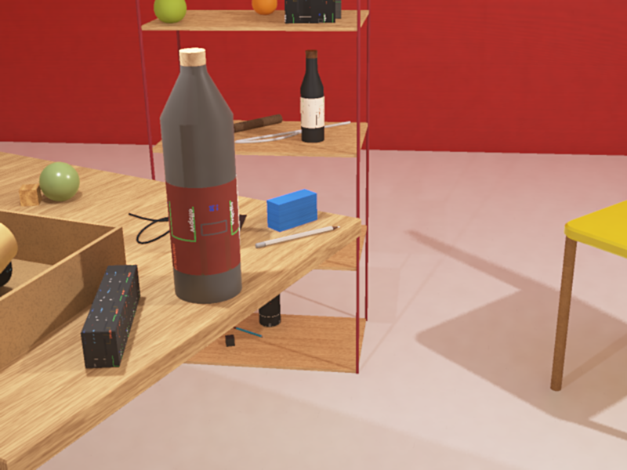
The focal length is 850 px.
For this image, is the camera closer to the pencil seen at (295, 236) or not, when compared with the box seen at (110, 317)? Answer: no
Quick one: depth of the block seen at (291, 210) in feet? Number only. Answer: 4.3
What depth does the camera see the spot at (349, 173) at in feet? Number only. Answer: 13.0
Where along the depth axis is the bottle seen at (201, 186), counting from the camera in feet? Number only. Answer: 3.3
